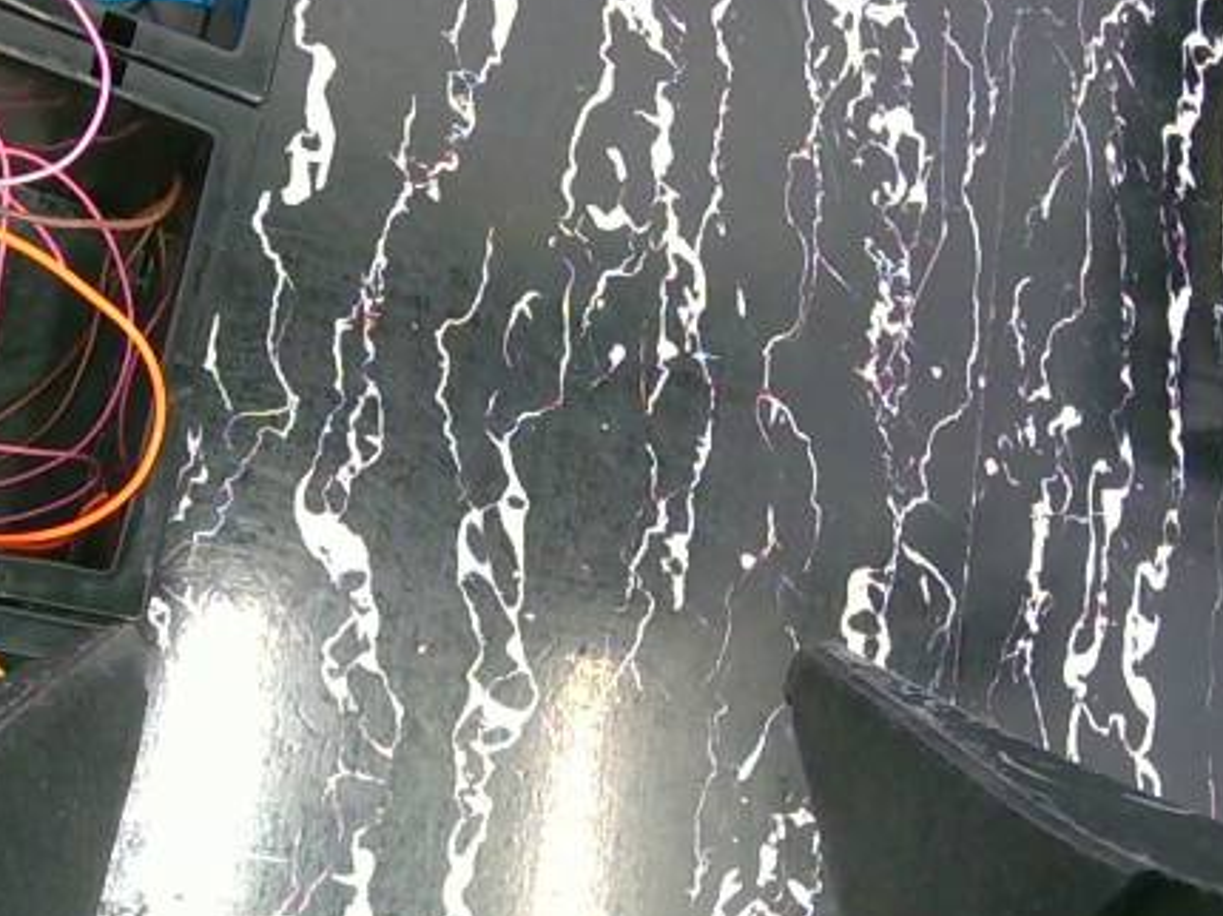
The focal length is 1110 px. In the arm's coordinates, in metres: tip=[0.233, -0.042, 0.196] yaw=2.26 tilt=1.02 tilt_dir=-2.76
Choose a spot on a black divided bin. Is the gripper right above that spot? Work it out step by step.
Black divided bin: at (189, 160)
Where the gripper would land: (189, 621)
Gap right in the image ≈ -0.017 m
Gap up in the image ≈ 0.108 m
Image right, in the arm's axes = (cos(yaw), sin(yaw)) = (cos(2.26), sin(2.26)) = (-0.636, 0.772)
Image up, in the arm's axes = (-sin(yaw), cos(yaw)) = (-0.772, -0.636)
Move = gap right · image right + gap up · image up = -0.017 · (-0.636, 0.772) + 0.108 · (-0.772, -0.636) = (-0.073, -0.082) m
Target = tip + move = (0.233, -0.042) + (-0.073, -0.082) = (0.160, -0.124) m
Distance to move = √((-0.073)² + (-0.082)²) = 0.110 m
Lined up (within 0.02 m)? 0.110 ≥ 0.02, so no
